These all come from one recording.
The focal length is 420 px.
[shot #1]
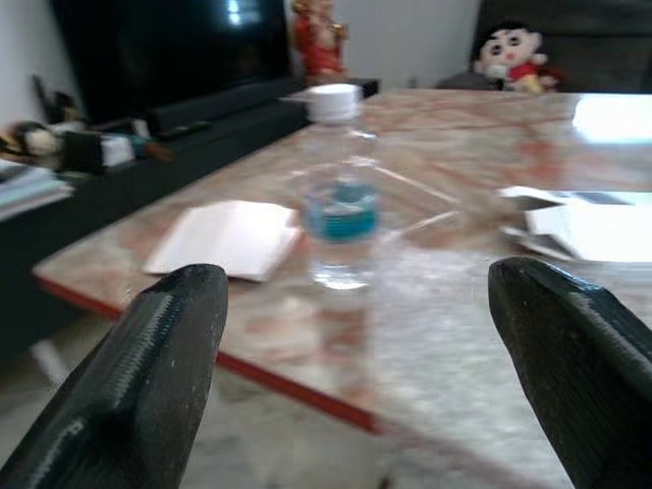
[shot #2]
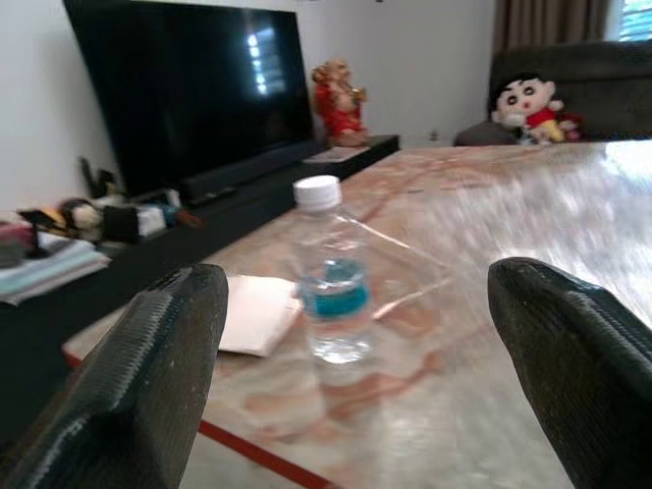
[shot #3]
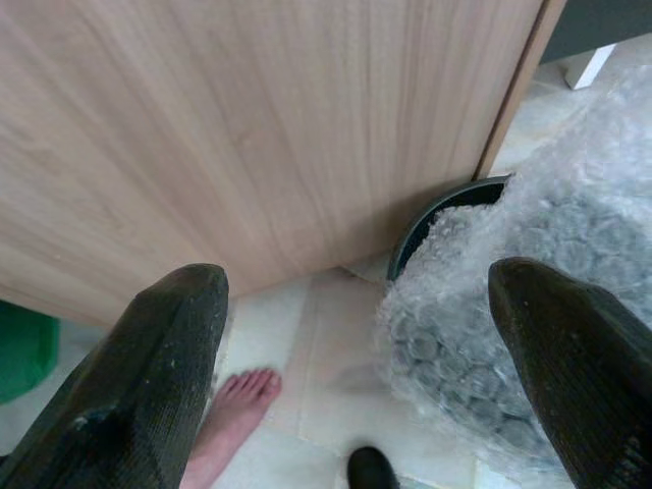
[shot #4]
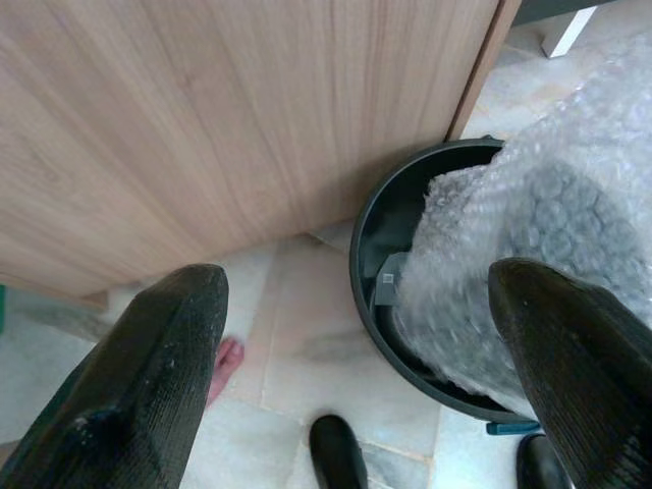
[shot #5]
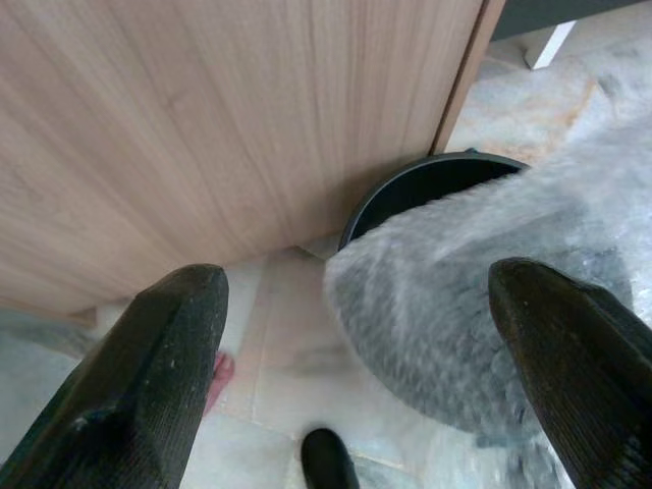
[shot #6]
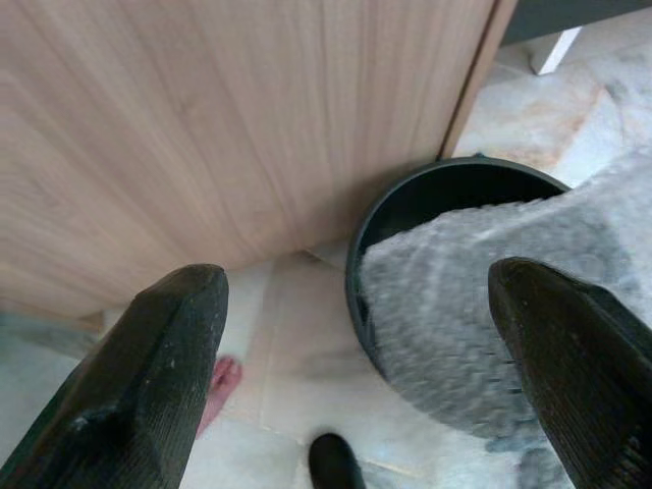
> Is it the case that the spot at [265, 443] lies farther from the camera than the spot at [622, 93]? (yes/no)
No
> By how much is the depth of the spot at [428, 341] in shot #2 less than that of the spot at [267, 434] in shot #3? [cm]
32.2 cm
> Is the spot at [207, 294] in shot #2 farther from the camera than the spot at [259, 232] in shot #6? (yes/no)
No
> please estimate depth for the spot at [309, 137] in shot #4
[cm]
39.4 cm
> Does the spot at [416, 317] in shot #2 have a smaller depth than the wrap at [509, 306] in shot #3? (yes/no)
No
